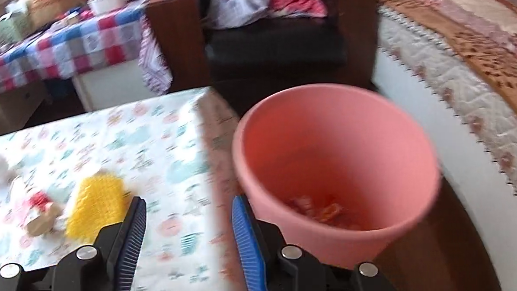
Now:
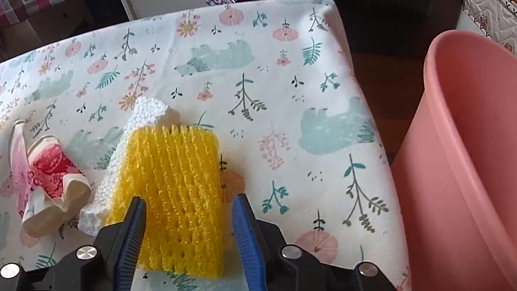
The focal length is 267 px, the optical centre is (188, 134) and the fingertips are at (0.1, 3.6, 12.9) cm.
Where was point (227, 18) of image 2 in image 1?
[137, 111]
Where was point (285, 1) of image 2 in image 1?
[173, 95]
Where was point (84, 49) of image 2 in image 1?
[50, 134]
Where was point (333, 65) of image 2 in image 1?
[195, 133]
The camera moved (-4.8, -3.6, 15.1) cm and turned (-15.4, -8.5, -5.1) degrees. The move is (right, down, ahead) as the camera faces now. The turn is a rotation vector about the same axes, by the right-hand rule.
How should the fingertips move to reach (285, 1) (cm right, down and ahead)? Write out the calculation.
In image 1: (173, 95)
Lens distortion: too large to triangulate
Estimated depth ≈ 23.0 cm
Right of the camera ≈ 9.7 cm
Down from the camera ≈ -13.2 cm
From the fingertips = (right, down, depth) - fingertips = (9.7, -13.2, 23.0) - (0.1, 3.6, 12.9) = (9.6, -16.8, 10.1) cm
Between the fingers? no
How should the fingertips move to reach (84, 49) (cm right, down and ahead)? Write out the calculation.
In image 1: (50, 134)
Lens distortion: too large to triangulate
Estimated depth ≈ 27.7 cm
Right of the camera ≈ -11.9 cm
Down from the camera ≈ -9.7 cm
From the fingertips = (right, down, depth) - fingertips = (-11.9, -9.7, 27.7) - (0.1, 3.6, 12.9) = (-12.0, -13.3, 14.8) cm
Between the fingers? no
